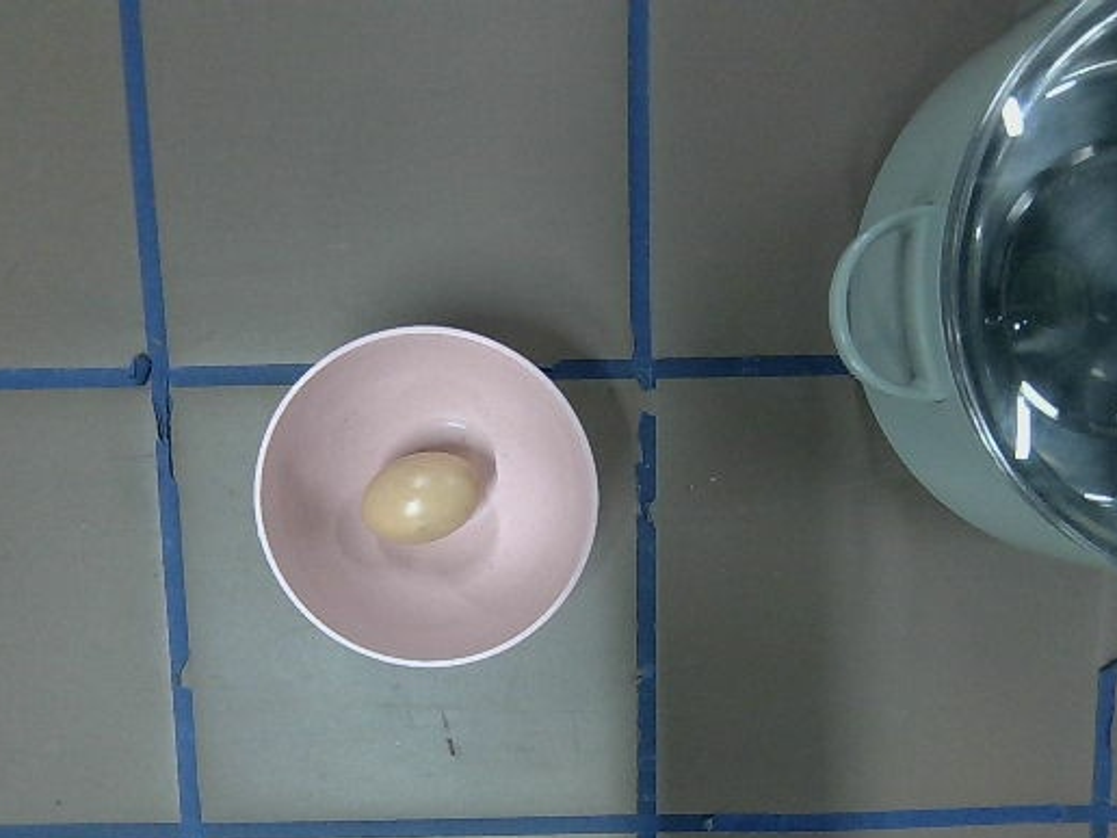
1. Compared with the small tan-brown oval egg at (427, 492), which side edge of the frame is the lid at (1100, 291) farther from, left or right? Format: JSON
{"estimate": "left"}
2. Spin the picture half a turn in its own plane. Which side of the small tan-brown oval egg at (427, 492) is the lid at (1100, 291) on then, right or left? Format: JSON
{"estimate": "left"}
3. Is it false that the round pink bowl at (462, 596) is smaller than the small tan-brown oval egg at (427, 492) in real life? Format: JSON
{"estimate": "yes"}
4. If both were equally far from the lens, would the round pink bowl at (462, 596) block less of the view behind it than the small tan-brown oval egg at (427, 492)? Format: JSON
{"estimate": "no"}
